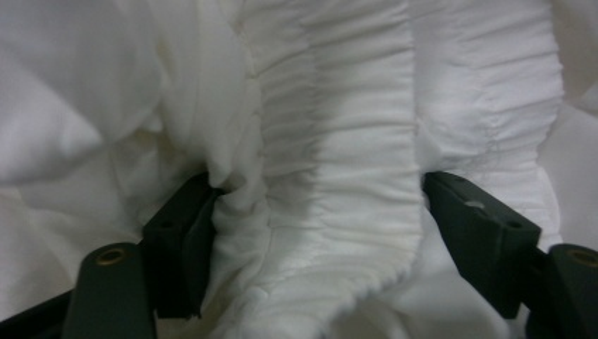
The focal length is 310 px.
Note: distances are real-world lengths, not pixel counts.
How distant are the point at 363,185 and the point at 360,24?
0.041 meters

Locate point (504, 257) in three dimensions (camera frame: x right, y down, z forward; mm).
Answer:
(48, 21, 71)

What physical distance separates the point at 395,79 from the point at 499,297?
60 mm

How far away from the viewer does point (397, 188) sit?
0.254 ft

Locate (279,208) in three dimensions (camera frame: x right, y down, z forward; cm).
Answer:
(-0.5, 1.1, 8.3)

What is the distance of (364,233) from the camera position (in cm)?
7.8

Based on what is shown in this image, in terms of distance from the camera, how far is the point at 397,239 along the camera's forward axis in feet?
0.250

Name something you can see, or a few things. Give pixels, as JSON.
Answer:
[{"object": "elastic band", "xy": [339, 141]}]

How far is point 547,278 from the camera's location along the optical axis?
0.062 meters

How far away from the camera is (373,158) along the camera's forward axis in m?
0.078

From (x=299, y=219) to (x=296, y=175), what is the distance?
0.012 meters

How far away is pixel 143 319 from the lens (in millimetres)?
50

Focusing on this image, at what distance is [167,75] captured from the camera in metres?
0.078

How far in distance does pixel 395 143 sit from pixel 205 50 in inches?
2.19

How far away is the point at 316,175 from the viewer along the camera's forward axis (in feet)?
0.263

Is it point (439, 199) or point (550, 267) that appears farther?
point (439, 199)
